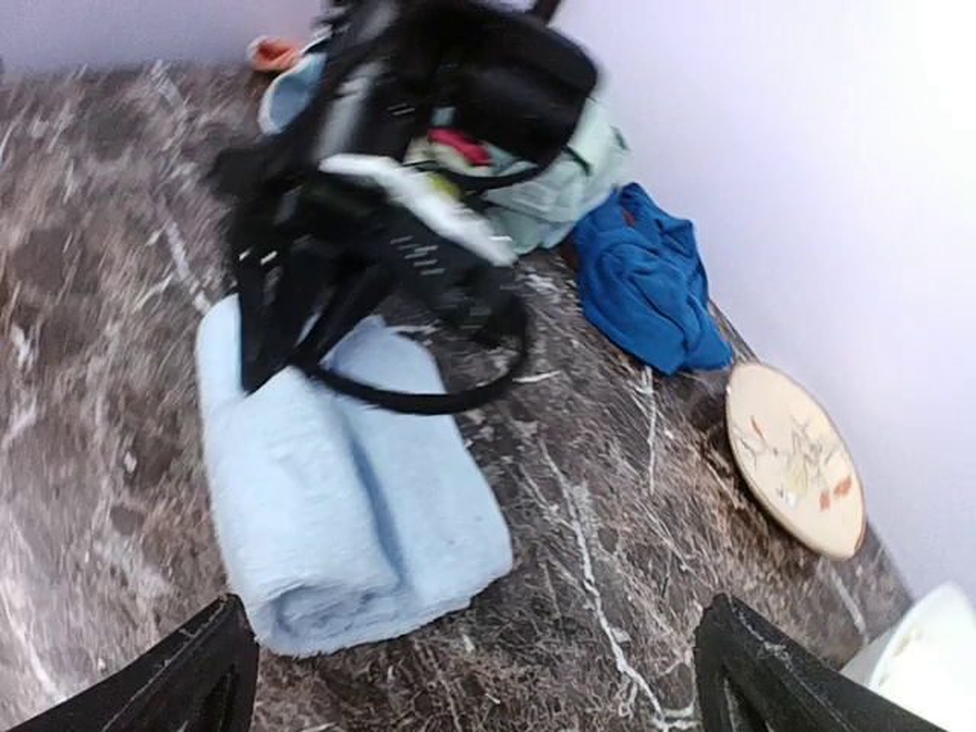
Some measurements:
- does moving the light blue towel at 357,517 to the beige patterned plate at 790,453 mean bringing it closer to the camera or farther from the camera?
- Farther.
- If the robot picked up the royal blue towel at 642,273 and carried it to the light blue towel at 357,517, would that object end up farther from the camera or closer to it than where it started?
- Closer.
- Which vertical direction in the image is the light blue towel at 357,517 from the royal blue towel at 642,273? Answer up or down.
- Down.
